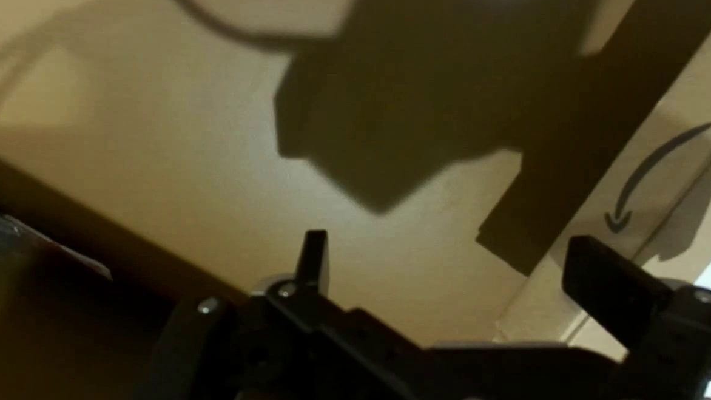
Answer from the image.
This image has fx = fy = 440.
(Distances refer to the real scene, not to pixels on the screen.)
- How far do you reckon pixel [246, 373] is from pixel [372, 169]?
- Approximately 13.4 centimeters.
- How far do you reckon pixel [258, 223] is from pixel [457, 370]?
- Approximately 17.4 centimeters.
- How far do you reckon pixel [301, 161] is from pixel [390, 371]?
- Approximately 15.7 centimeters.
- Which is nearer to the camera, would you say: pixel [301, 161] or pixel [390, 371]?
- Pixel [390, 371].
- Quick sanity check: pixel [246, 373] more than 6 centimeters out from the camera? Return a boolean.
- True
- Say which is more distant from the camera: pixel [258, 223] or pixel [457, 370].
- Pixel [258, 223].
- how far away is pixel [372, 169] from the camera in this shot
- Approximately 22.8 centimeters.
